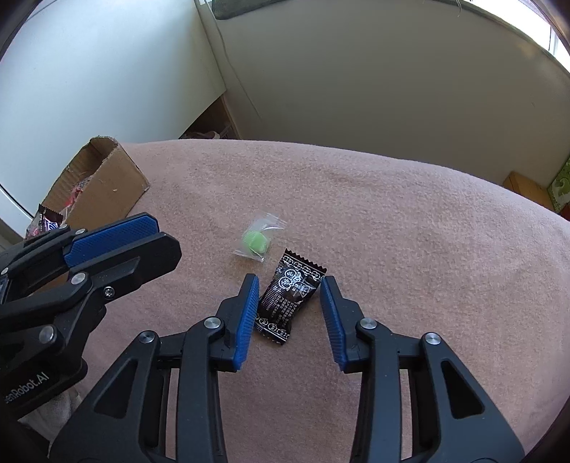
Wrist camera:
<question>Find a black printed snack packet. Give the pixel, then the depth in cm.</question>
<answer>(289, 304), 12 centimetres</answer>
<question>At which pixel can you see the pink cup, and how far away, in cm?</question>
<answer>I don't see the pink cup anywhere in the frame.</answer>
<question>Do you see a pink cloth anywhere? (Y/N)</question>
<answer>Y</answer>
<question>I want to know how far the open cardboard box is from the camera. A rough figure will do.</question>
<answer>~16 centimetres</answer>
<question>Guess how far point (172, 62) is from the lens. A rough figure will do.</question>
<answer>~37 centimetres</answer>
